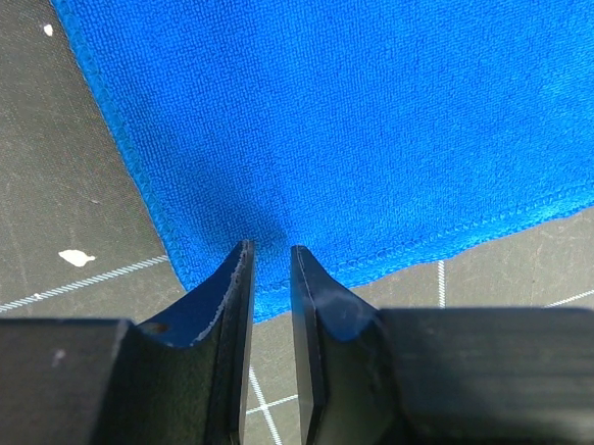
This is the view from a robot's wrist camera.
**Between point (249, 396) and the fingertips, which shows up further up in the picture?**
the fingertips

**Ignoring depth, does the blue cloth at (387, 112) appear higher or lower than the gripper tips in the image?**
higher

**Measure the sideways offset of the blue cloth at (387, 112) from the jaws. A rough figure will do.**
right by 4 cm

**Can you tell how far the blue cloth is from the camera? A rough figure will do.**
about 15 cm

